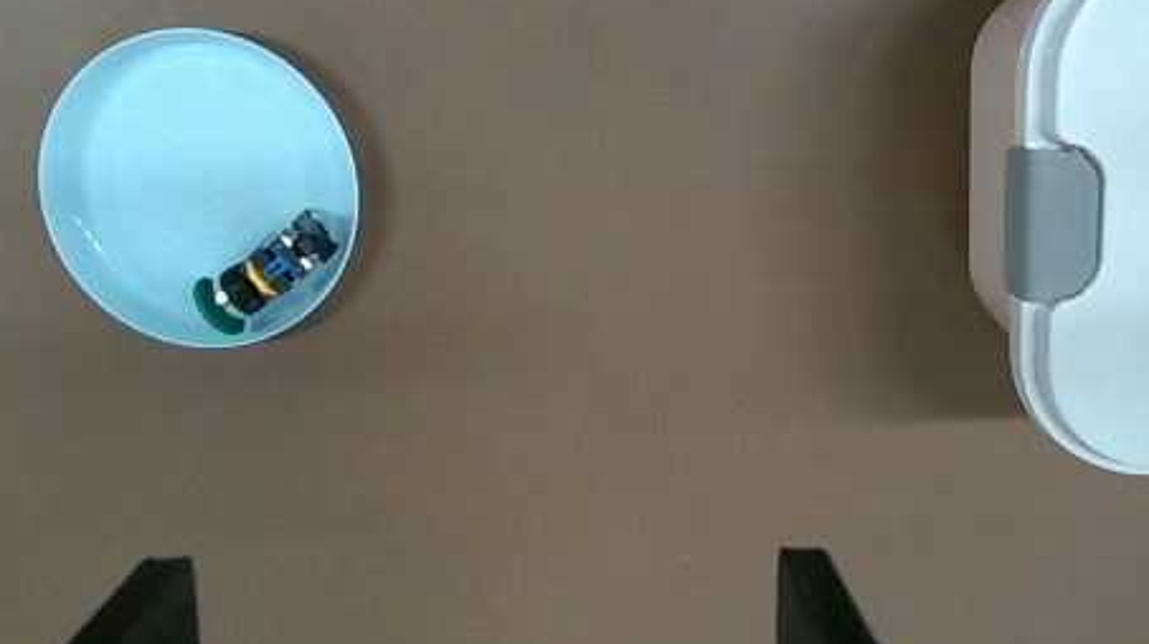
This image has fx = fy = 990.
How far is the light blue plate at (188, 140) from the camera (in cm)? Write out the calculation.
Real size ≈ 18.4 cm
Edge pixels: (82, 72), (316, 305)
Size in pixels = √((316 - 82)² + (305 - 72)²) = 330 px
Depth = focal length · real size / size in pixels = 990 · 18.4 / 330 = 55.2 cm
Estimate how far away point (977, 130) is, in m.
0.513
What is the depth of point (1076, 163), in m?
0.395
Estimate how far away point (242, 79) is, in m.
0.555
